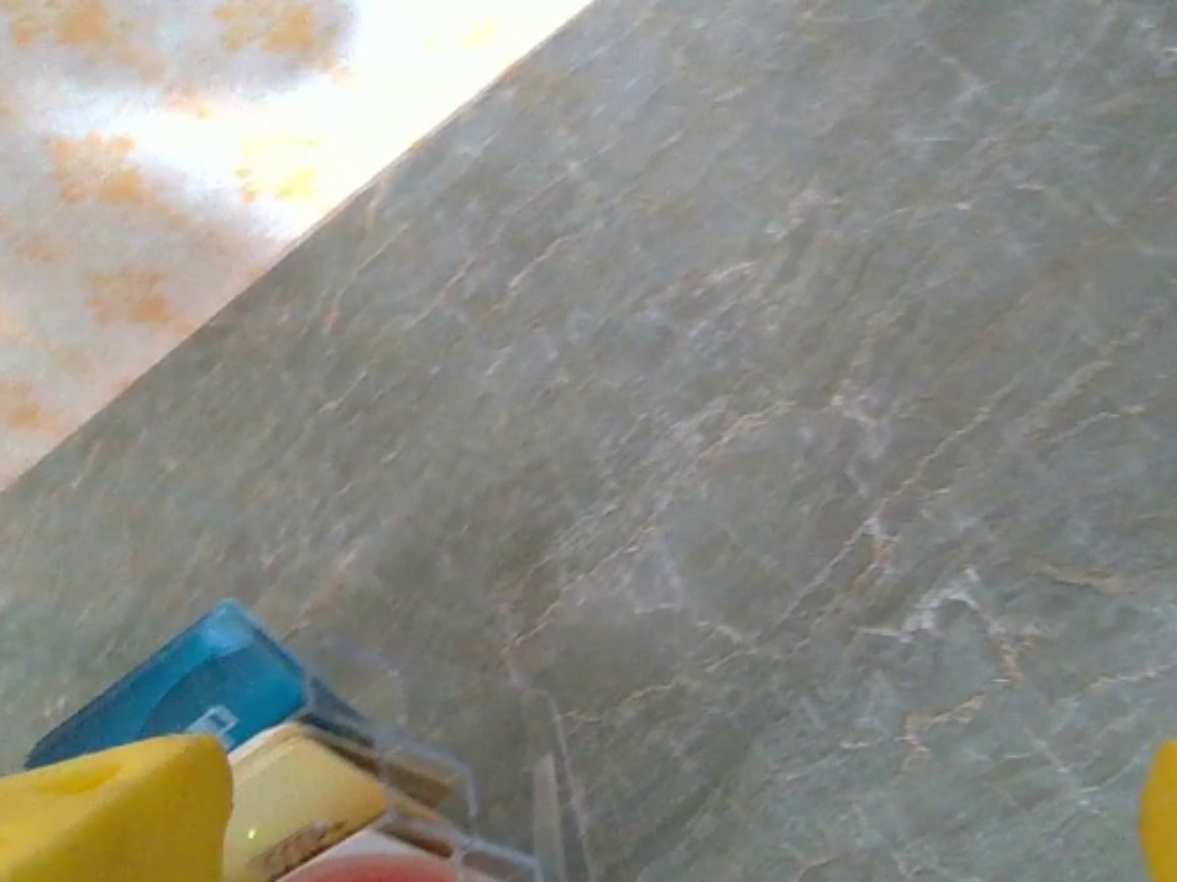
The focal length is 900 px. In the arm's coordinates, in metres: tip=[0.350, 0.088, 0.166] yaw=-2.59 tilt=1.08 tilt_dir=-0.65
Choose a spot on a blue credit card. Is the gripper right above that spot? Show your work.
Blue credit card: at (183, 685)
Spot straight below the gripper: (1060, 868)
Error right in the picture ≈ -0.178 m
Error up in the picture ≈ 0.043 m
Picture right, in the arm's axes = (cos(yaw), sin(yaw)) = (cos(-2.59), sin(-2.59)) = (-0.852, -0.524)
Picture up, in the arm's axes = (-sin(yaw), cos(yaw)) = (0.524, -0.852)
Move = error right · picture right + error up · picture up = -0.178 · (-0.852, -0.524) + 0.043 · (0.524, -0.852) = (0.174, 0.057) m
Goal = tip + move = (0.350, 0.088) + (0.174, 0.057) = (0.524, 0.145) m
Length of the move = √(0.174² + 0.057²) = 0.183 m
Lined up (within 0.02 m)? 0.183 ≥ 0.02, so no
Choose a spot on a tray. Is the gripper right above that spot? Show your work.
Tray: at (551, 820)
Spot straight below the gripper: (1060, 868)
Error right in the picture ≈ -0.149 m
Error up in the picture ≈ 0.020 m
Picture right, in the arm's axes = (cos(yaw), sin(yaw)) = (cos(-2.59), sin(-2.59)) = (-0.852, -0.524)
Picture up, in the arm's axes = (-sin(yaw), cos(yaw)) = (0.524, -0.852)
Move = error right · picture right + error up · picture up = -0.149 · (-0.852, -0.524) + 0.020 · (0.524, -0.852) = (0.137, 0.061) m
Goal = tip + move = (0.350, 0.088) + (0.137, 0.061) = (0.487, 0.149) m
Length of the move = √(0.137² + 0.061²) = 0.150 m
Lined up (within 0.02 m)? 0.150 ≥ 0.02, so no
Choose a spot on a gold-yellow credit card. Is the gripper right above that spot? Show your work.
Gold-yellow credit card: at (309, 802)
Spot straight below the gripper: (1060, 868)
Error right in the picture ≈ -0.155 m
Error up in the picture ≈ 0.015 m
Picture right, in the arm's axes = (cos(yaw), sin(yaw)) = (cos(-2.59), sin(-2.59)) = (-0.852, -0.524)
Picture up, in the arm's axes = (-sin(yaw), cos(yaw)) = (0.524, -0.852)
Move = error right · picture right + error up · picture up = -0.155 · (-0.852, -0.524) + 0.015 · (0.524, -0.852) = (0.140, 0.068) m
Goal = tip + move = (0.350, 0.088) + (0.140, 0.068) = (0.490, 0.156) m
Length of the move = √(0.140² + 0.068²) = 0.156 m
Lined up (within 0.02 m)? 0.156 ≥ 0.02, so no
